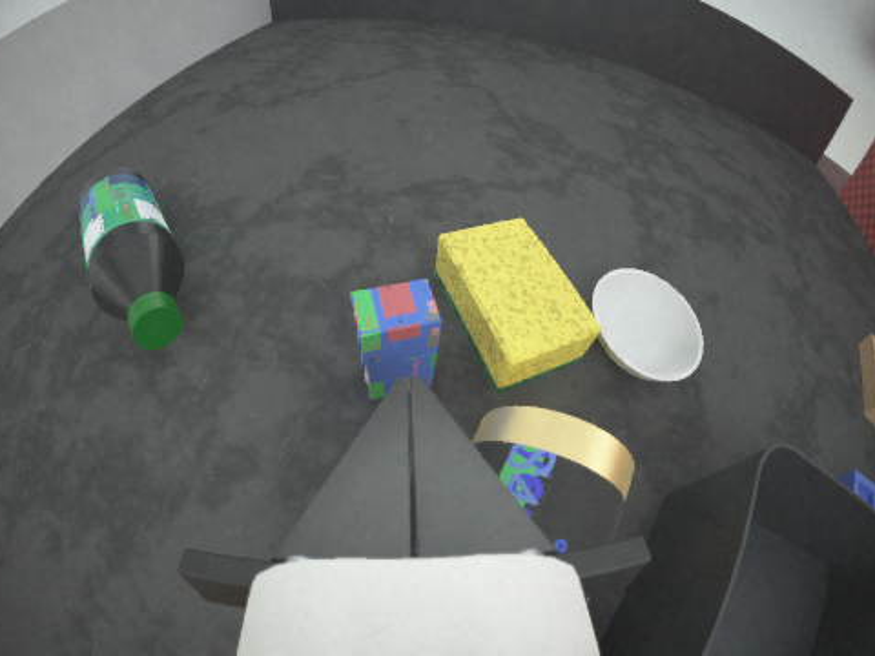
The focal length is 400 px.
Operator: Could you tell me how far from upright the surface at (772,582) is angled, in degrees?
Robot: ~90°.
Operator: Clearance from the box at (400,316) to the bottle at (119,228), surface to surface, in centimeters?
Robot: ~10 centimetres.
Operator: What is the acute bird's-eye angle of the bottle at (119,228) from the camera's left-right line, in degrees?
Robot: ~47°.
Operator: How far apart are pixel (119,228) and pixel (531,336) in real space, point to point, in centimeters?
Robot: ~23 centimetres.
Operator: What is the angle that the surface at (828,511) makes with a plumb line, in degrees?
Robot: ~0°.
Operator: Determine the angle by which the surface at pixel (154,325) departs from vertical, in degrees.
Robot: ~0°.
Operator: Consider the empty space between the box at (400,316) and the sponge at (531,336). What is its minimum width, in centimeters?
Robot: ~3 centimetres.
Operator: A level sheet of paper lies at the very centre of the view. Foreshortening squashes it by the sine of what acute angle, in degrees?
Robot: ~57°.
